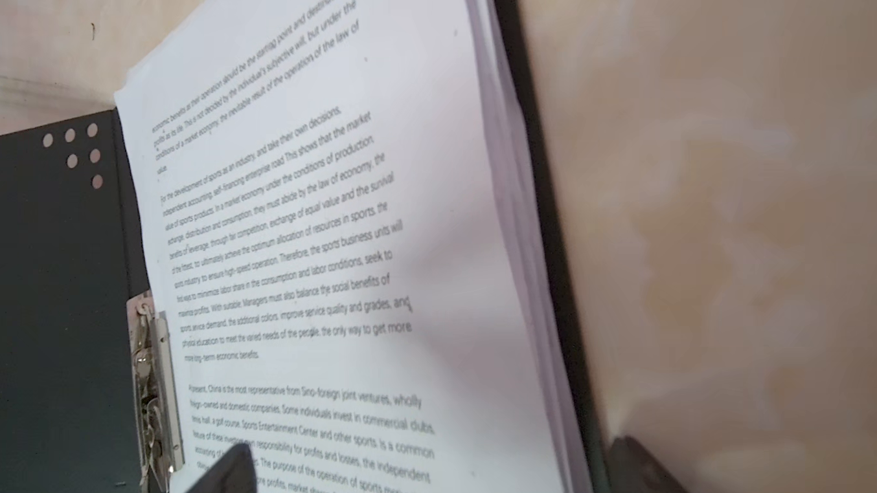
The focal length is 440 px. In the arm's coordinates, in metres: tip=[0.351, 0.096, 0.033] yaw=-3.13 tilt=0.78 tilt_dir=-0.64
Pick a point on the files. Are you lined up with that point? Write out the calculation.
Files: pixel (349, 231)
Going straight down, the gripper lands at: (480, 424)
Error right in the picture ≈ -0.047 m
Error up in the picture ≈ 0.046 m
Picture right, in the arm's axes = (cos(yaw), sin(yaw)) = (cos(-3.13), sin(-3.13)) = (-1.000, -0.012)
Picture up, in the arm's axes = (-sin(yaw), cos(yaw)) = (0.012, -1.000)
Move = error right × picture right + error up × picture up = -0.047 × (-1.000, -0.012) + 0.046 × (0.012, -1.000) = (0.048, -0.045) m
Target = tip + move = (0.351, 0.096) + (0.048, -0.045) = (0.399, 0.051) m
Distance to move = √(0.048² + (-0.045)²) = 0.066 m
Lined up (within 0.02 m)? 0.066 ≥ 0.02, so no
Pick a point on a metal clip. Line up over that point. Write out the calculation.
Metal clip: pixel (155, 387)
Going straight down, the gripper lands at: (480, 424)
Error right in the picture ≈ -0.184 m
Error up in the picture ≈ -0.031 m (as if seen from straight overhead; perspective puts the point's pixel above the landing spot)
Picture right, in the arm's axes = (cos(yaw), sin(yaw)) = (cos(-3.13), sin(-3.13)) = (-1.000, -0.012)
Picture up, in the arm's axes = (-sin(yaw), cos(yaw)) = (0.012, -1.000)
Move = error right × picture right + error up × picture up = -0.184 × (-1.000, -0.012) + (-0.031) × (0.012, -1.000) = (0.184, 0.033) m
Target = tip + move = (0.351, 0.096) + (0.184, 0.033) = (0.535, 0.129) m
Distance to move = √(0.184² + 0.033²) = 0.187 m
Lined up before the move (within 0.02 m)? 0.187 ≥ 0.02, so no
